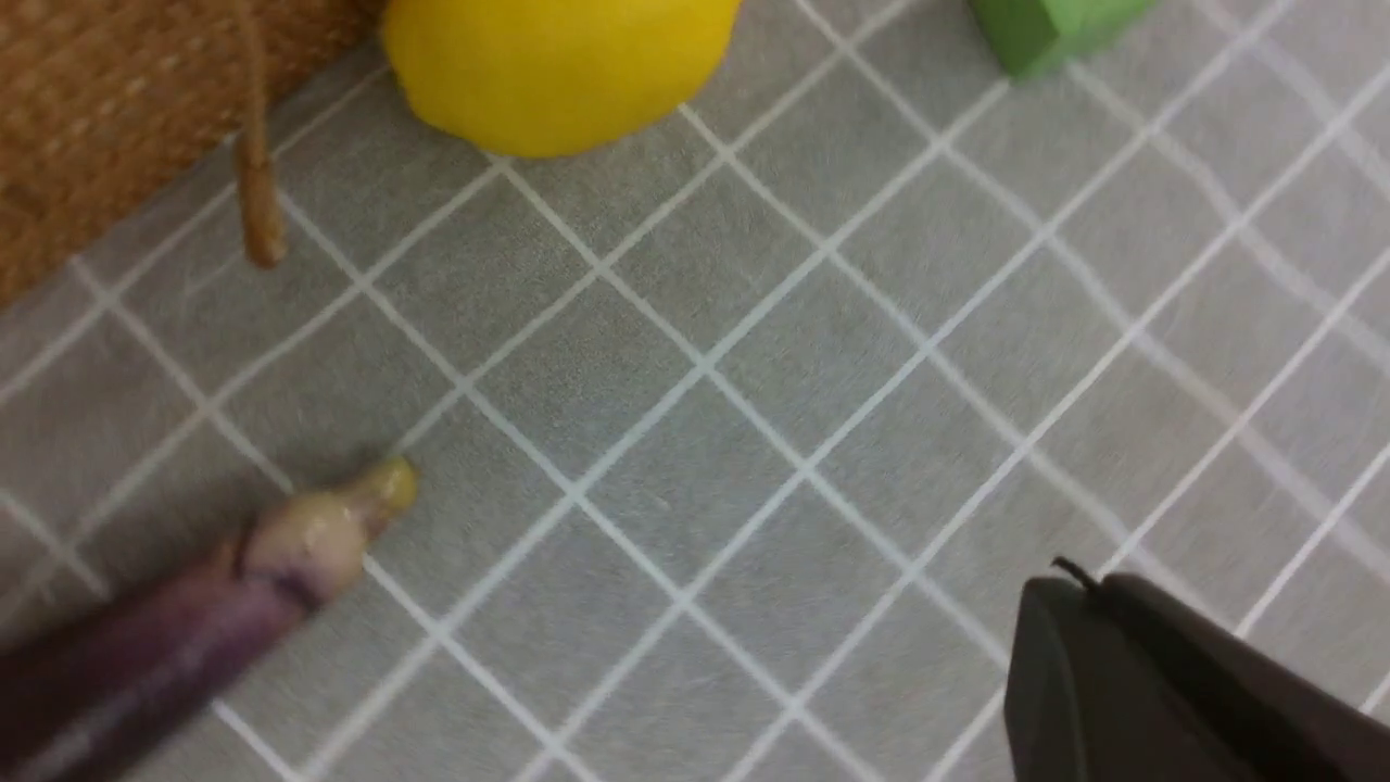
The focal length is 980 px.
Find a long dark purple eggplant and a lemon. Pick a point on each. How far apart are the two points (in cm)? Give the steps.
Long dark purple eggplant: at (109, 682), depth ≈ 20.6 cm
Lemon: at (538, 77), depth ≈ 22.2 cm
Gap across the image ≈ 15.8 cm
Depth gap = 22.2 - 20.6 = 1.6 cm
Straight-line distance = √(gap across the image² + depth gap²) = √(15.8² + 1.6²) = 15.9 cm
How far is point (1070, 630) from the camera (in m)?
0.10
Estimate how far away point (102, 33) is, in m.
0.19
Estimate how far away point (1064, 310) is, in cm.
27.5
